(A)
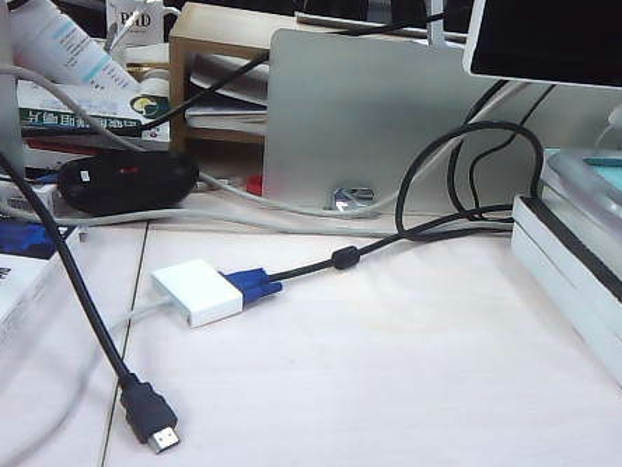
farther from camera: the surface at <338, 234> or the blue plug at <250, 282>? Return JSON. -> {"value": "surface at <338, 234>"}
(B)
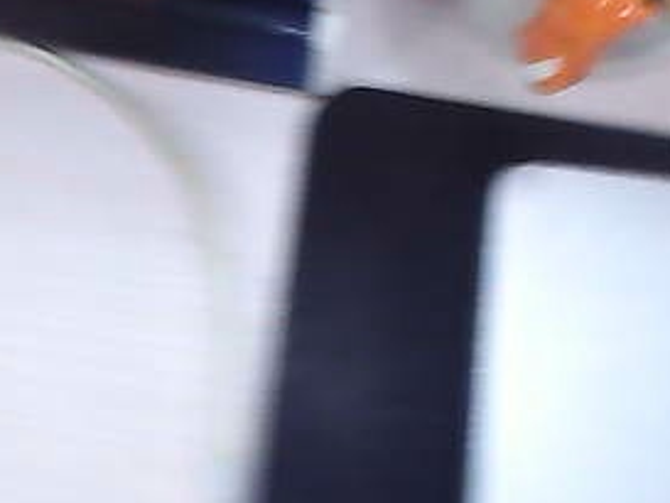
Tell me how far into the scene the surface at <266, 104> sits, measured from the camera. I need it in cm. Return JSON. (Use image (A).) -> {"value_cm": 61.8}
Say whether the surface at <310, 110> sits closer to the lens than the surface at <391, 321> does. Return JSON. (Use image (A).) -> {"value": false}
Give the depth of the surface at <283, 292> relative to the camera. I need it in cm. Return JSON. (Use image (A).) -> {"value_cm": 47.5}
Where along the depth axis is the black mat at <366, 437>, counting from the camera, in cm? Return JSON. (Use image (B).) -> {"value_cm": 29.5}
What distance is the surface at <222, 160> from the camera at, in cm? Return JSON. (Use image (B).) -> {"value_cm": 30.9}
